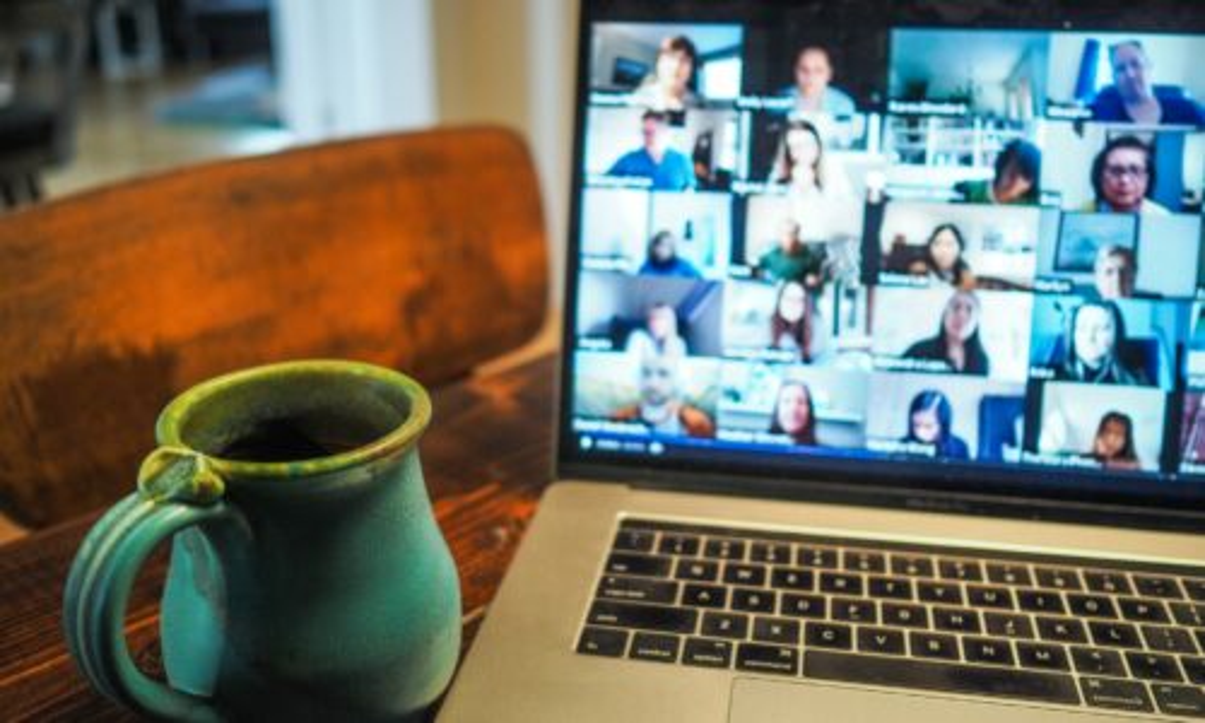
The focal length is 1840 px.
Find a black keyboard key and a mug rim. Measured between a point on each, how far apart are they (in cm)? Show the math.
Black keyboard key: pixel (943, 678), depth ≈ 60.3 cm
Mug rim: pixel (309, 463), depth ≈ 53.7 cm
Offset across the image ≈ 21.1 cm
Depth offset = 60.3 - 53.7 = 6.6 cm
Total distance = √(offset across the image² + depth offset²) = √(21.1² + 6.6²) = 22.1 cm
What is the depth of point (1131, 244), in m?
0.680
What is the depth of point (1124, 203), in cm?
68.0
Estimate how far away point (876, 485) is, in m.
0.702
